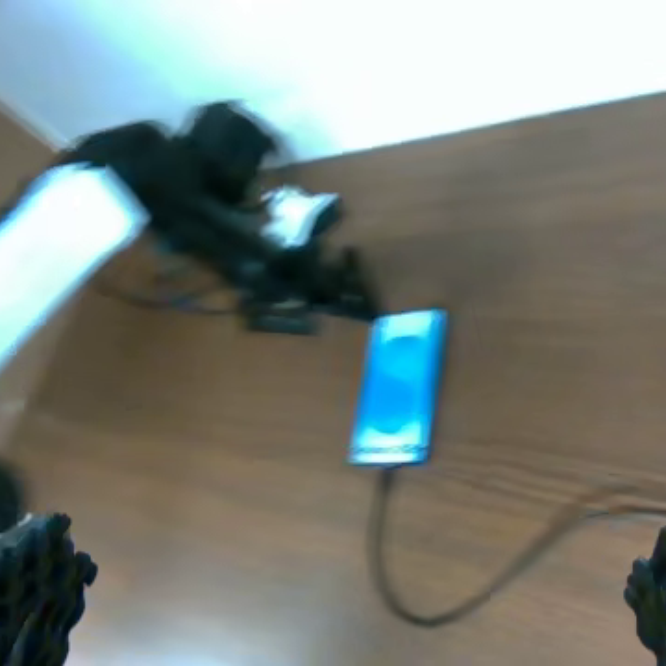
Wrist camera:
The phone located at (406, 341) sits 59.4 centimetres from the camera.
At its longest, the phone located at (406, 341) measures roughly 15.3 centimetres.
